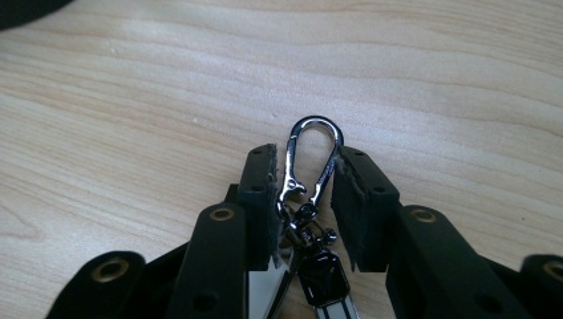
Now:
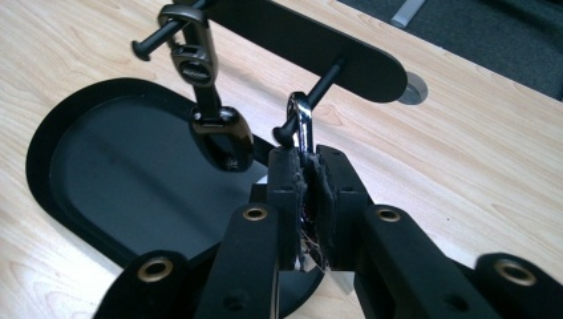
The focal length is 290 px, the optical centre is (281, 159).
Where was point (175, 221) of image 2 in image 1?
out of view
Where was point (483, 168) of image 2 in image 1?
out of view
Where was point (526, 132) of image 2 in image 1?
out of view
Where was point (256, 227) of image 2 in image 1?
on the gripper
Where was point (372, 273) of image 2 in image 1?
on the gripper
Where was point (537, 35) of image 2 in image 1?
out of view
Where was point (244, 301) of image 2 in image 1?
on the gripper
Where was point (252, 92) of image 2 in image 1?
out of view
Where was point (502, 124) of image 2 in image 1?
out of view
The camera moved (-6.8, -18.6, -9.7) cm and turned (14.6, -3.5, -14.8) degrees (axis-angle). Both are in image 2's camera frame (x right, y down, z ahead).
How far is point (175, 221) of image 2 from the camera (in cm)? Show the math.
Match in image 1: out of view, so can't triangulate
Depth by eye ≈ 27.0 cm
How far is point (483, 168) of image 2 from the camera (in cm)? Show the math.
Match in image 1: out of view, so can't triangulate
Depth by eye ≈ 30.9 cm
